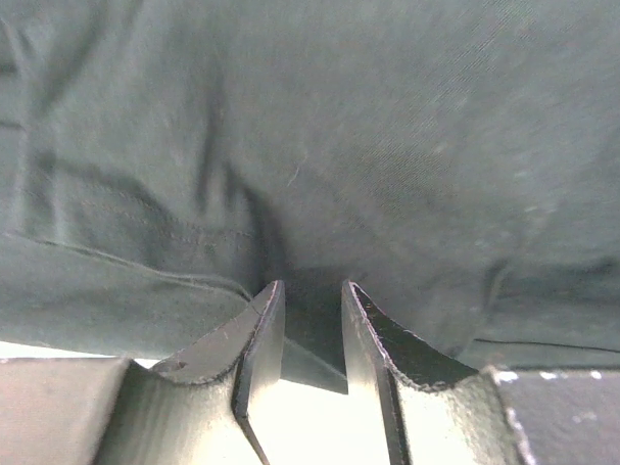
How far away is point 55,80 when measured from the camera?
14.8cm

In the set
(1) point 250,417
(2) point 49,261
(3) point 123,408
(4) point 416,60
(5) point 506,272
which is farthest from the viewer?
(2) point 49,261

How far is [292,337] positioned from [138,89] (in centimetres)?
11.4

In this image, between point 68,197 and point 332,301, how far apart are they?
115 millimetres

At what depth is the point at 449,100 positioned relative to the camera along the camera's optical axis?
13.8 centimetres

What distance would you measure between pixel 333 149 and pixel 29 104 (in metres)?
0.113

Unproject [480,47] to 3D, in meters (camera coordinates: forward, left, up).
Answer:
(0.131, -0.056, 0.060)

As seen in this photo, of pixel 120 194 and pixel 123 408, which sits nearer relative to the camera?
pixel 123 408

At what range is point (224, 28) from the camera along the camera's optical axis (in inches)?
5.43

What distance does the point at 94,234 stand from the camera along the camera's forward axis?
0.545 ft

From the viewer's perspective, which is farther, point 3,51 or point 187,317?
point 187,317

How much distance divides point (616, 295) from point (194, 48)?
18.6cm

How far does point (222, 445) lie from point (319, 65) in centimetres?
12.1

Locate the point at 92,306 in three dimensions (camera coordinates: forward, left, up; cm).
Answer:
(19.0, 10.4, -3.5)

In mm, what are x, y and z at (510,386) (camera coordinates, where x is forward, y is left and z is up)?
(32, -16, -13)

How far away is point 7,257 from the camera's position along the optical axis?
0.183m

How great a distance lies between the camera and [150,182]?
16.2 cm

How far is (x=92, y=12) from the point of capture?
0.457 ft

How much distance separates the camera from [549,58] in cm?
13.0

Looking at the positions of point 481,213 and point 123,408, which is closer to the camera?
point 123,408

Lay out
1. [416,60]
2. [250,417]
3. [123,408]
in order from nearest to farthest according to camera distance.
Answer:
1. [123,408]
2. [250,417]
3. [416,60]

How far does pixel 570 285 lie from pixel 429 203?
67mm

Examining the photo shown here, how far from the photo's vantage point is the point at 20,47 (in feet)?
0.459
